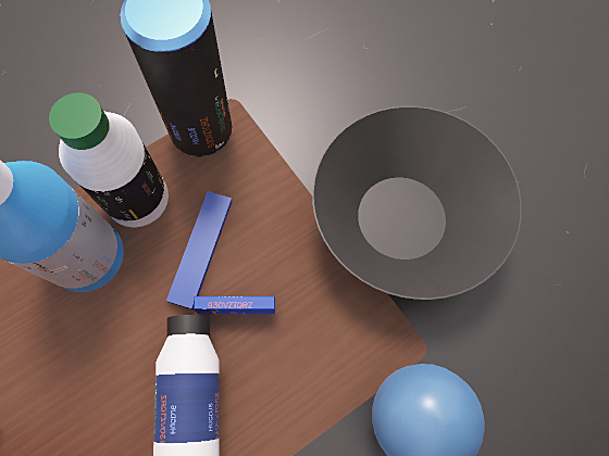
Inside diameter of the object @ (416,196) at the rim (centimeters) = 14.7
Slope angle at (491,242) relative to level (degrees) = 47
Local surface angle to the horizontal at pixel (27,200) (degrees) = 59
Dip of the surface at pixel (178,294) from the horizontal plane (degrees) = 0
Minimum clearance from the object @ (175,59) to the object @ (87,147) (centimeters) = 2.7
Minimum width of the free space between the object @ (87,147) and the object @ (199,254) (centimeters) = 3.0
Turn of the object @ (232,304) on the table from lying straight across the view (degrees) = 1
